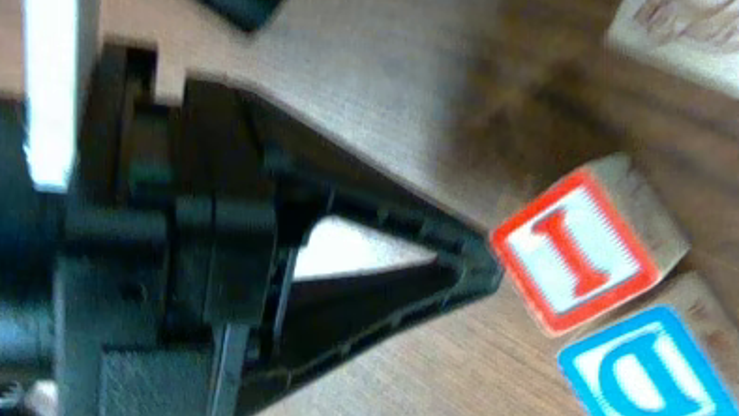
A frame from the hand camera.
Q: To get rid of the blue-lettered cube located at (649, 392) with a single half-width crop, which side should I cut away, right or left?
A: right
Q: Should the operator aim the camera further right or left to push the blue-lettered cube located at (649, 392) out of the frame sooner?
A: left
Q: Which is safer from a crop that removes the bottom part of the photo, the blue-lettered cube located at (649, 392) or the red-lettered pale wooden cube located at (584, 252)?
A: the red-lettered pale wooden cube
